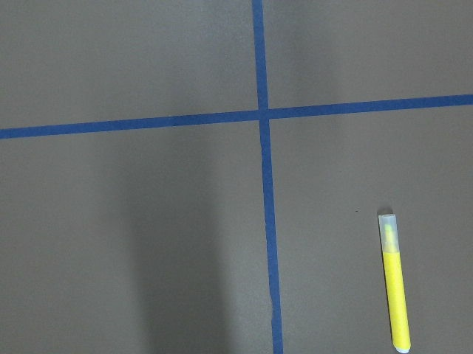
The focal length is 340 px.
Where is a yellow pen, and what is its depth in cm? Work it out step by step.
Location: (395, 292)
Opposite edges: (385, 284), (404, 282)
Size in the image = sqrt((404 - 385)**2 + (284 - 282)**2) = 19 px
Physical size ~ 1.8 cm
Depth = focal length * physical size / size in the image = 340 * 1.8 / 19 = 32.2 cm
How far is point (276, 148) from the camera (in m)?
0.339
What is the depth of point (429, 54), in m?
0.328
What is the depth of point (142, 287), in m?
0.351
